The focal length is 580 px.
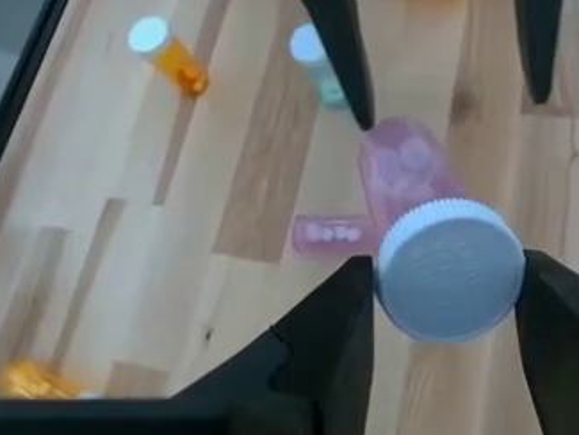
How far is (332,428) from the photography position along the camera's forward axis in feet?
0.24

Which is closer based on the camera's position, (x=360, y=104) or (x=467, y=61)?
(x=360, y=104)

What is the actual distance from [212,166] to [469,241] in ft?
1.04

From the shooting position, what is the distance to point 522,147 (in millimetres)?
331

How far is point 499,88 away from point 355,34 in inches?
9.17

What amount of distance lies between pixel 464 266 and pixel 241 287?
27.7cm

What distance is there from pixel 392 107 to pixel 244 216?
0.12 m

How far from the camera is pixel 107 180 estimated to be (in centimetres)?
42.2

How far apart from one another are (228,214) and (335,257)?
78 millimetres

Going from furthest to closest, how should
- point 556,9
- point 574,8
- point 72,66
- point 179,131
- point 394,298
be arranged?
point 72,66 → point 179,131 → point 574,8 → point 556,9 → point 394,298

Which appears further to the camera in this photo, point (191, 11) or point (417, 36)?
point (191, 11)

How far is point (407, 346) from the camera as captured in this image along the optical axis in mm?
321

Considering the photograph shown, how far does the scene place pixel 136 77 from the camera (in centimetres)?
44.2

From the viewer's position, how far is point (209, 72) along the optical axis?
1.387ft

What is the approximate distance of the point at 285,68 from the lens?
0.40m

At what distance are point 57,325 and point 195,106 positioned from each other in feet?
0.55

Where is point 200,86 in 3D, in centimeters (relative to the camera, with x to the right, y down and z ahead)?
(-6.1, -9.2, 41.4)

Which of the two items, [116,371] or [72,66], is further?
[72,66]

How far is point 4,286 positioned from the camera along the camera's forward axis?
1.384 ft

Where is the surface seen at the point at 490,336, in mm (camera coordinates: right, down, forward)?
(110, 65, 307)

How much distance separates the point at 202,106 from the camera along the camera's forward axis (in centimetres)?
41.5

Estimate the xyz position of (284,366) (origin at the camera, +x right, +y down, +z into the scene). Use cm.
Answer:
(0.0, 1.7, 6.7)

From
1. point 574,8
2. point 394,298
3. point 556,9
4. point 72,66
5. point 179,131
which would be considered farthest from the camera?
point 72,66
